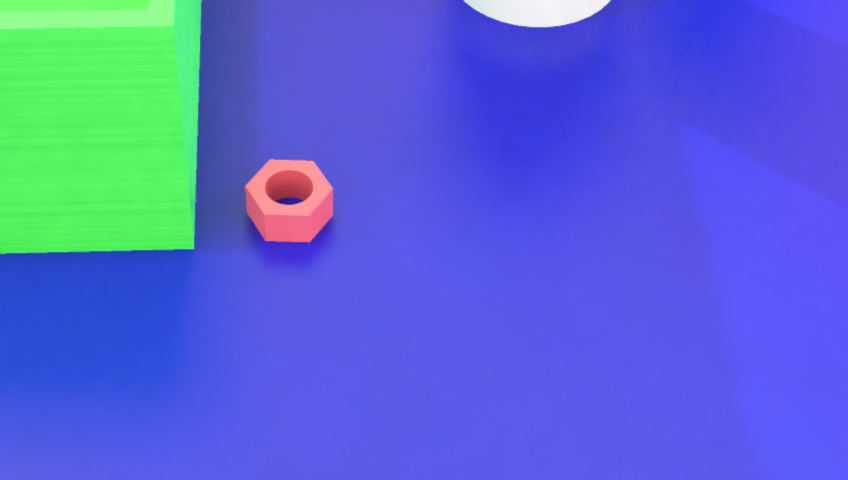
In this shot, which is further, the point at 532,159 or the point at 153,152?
the point at 532,159

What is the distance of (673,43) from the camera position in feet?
1.778

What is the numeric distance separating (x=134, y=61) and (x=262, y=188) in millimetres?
62

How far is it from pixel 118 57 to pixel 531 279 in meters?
0.119

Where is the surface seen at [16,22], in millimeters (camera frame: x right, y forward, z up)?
(-91, 429, 49)

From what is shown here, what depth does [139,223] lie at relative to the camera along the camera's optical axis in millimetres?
477

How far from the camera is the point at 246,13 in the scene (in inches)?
21.47

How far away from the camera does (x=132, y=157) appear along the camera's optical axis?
459 millimetres

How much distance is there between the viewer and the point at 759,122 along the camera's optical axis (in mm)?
522

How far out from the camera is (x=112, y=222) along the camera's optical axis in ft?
1.562

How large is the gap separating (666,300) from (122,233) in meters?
0.137

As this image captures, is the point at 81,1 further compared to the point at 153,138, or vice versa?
the point at 81,1

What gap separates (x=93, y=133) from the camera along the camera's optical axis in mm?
453

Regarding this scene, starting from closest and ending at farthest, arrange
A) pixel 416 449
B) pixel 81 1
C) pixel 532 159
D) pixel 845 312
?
pixel 416 449 < pixel 845 312 < pixel 532 159 < pixel 81 1

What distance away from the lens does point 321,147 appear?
510mm

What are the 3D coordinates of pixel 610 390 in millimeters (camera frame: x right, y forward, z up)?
(45, 459, -36)

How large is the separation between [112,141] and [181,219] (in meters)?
0.031
